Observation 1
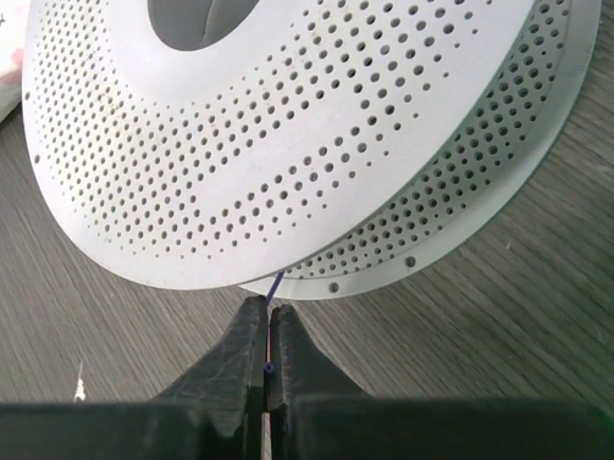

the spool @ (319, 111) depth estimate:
0.129 metres.
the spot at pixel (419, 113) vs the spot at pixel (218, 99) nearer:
The spot at pixel (419, 113).
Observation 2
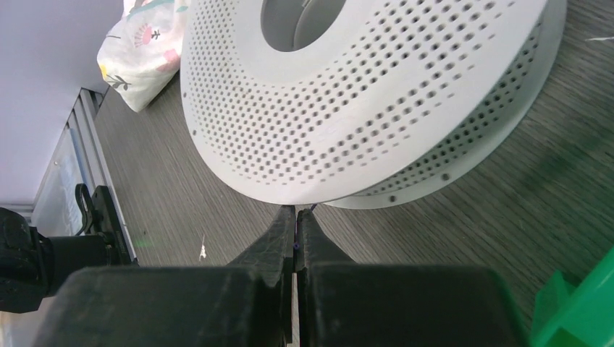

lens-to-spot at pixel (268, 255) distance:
0.088 metres.
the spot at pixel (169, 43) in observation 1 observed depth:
0.163 metres.
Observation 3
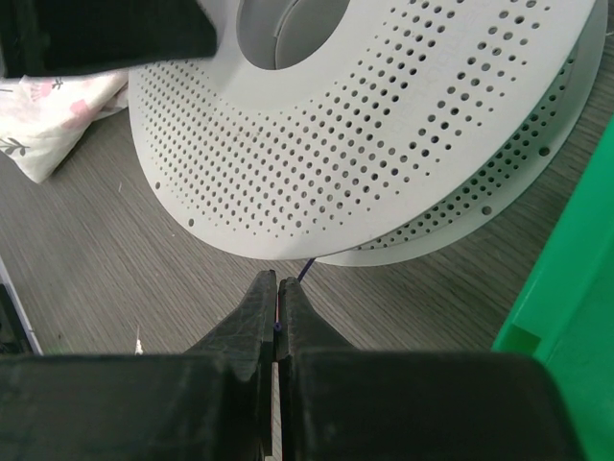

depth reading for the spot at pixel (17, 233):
0.397 metres.
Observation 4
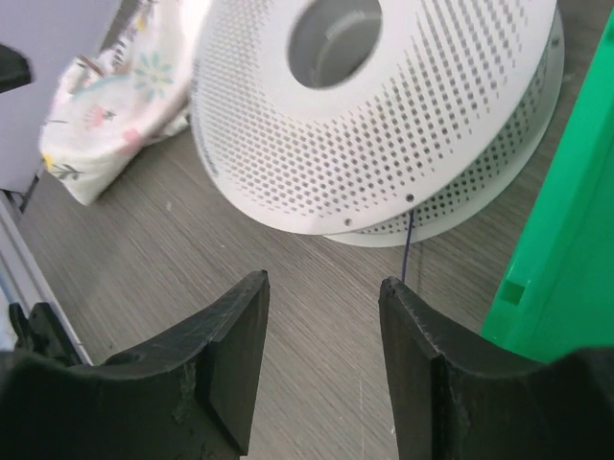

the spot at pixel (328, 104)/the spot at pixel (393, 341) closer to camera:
The spot at pixel (393, 341).
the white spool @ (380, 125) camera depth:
0.182 metres.
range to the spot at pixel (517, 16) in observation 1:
0.108 metres.
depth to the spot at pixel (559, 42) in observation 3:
0.106 metres.
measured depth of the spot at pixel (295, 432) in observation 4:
0.263 metres.
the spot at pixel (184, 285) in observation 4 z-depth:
0.338 metres.
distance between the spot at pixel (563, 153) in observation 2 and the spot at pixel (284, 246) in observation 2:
0.127 metres.
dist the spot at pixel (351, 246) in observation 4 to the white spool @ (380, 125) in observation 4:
0.094 metres.
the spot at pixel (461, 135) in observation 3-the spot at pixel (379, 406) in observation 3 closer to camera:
The spot at pixel (379, 406) in observation 3.
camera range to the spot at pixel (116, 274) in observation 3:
0.303 metres.
